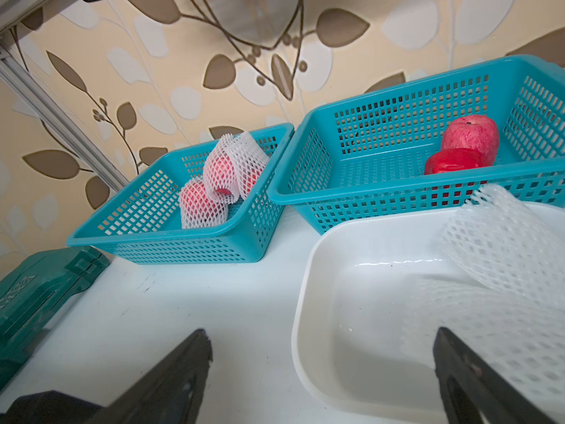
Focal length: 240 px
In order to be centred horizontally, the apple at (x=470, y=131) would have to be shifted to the left.
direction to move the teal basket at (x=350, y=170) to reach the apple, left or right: right
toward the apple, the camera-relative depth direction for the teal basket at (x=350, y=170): closer
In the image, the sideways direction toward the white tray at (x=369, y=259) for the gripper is right.
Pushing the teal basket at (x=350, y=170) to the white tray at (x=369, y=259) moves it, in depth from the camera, closer
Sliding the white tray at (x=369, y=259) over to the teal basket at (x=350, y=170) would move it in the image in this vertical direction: up.
